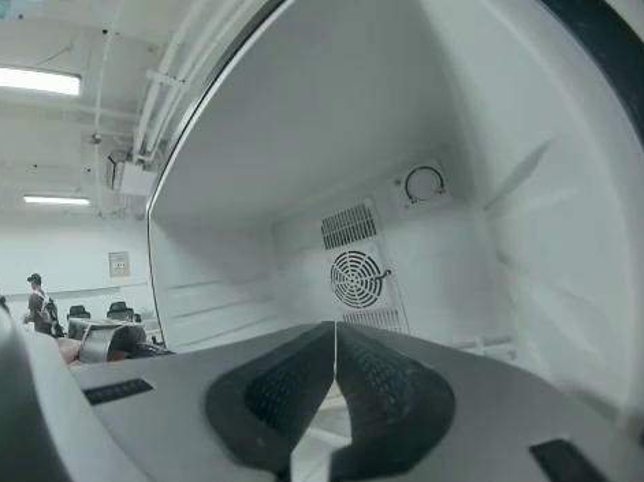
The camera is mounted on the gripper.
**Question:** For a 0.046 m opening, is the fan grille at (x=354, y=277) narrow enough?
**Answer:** no

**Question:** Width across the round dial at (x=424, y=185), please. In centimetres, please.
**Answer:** ~5 cm

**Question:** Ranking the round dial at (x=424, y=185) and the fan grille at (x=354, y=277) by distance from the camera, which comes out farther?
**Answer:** the fan grille

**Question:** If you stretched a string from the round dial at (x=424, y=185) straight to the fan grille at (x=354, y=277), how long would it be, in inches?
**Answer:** ~6 in

